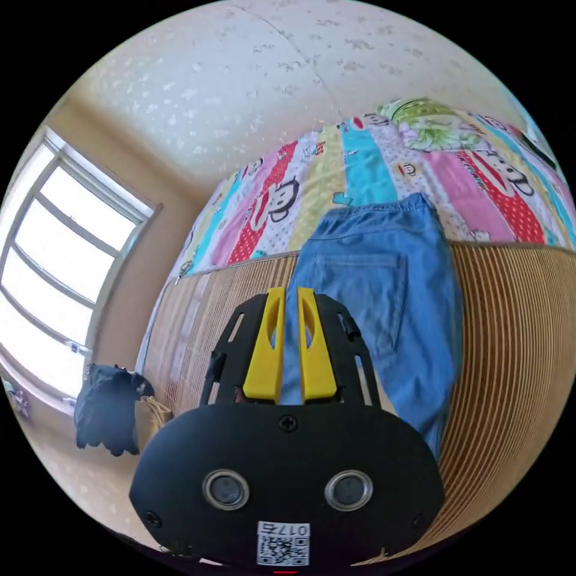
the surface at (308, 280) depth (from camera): 0.270 m
